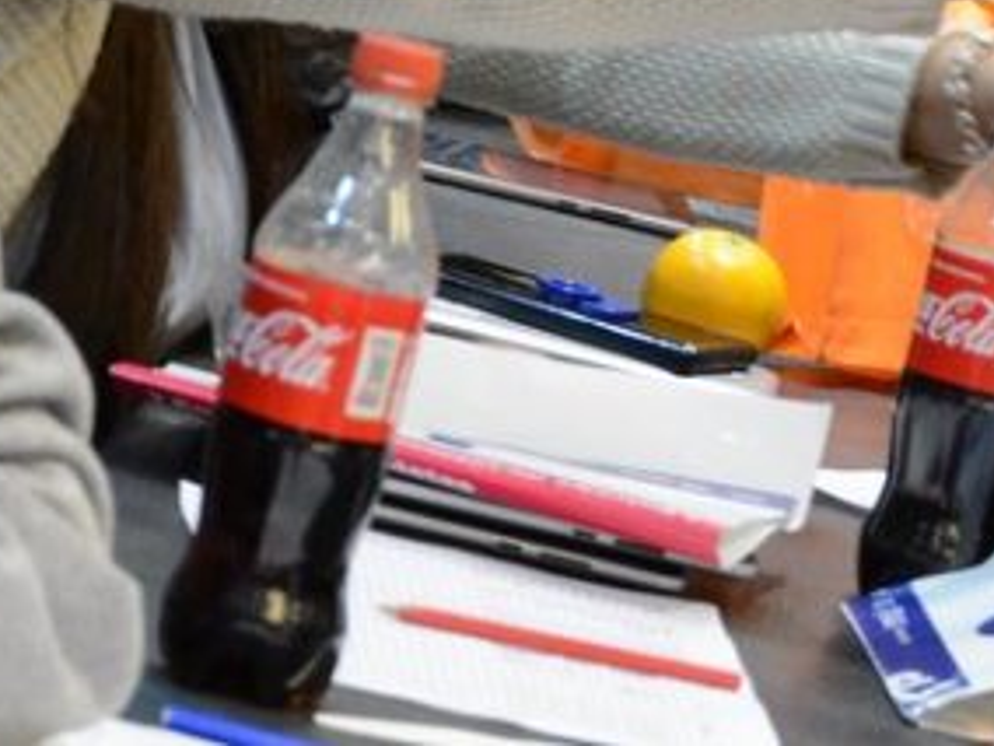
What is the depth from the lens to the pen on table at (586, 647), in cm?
389.8
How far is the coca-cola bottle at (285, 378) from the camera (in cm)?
375.1
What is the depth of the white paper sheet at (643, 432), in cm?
413.3
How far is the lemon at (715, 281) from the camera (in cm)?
454.4
